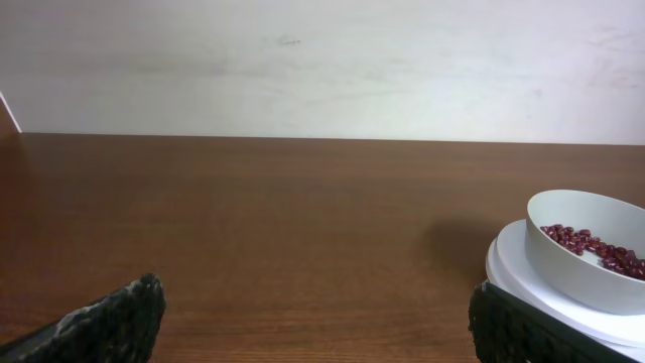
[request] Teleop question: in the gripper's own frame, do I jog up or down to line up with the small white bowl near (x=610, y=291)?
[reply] Down
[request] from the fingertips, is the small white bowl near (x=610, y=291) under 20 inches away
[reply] Yes
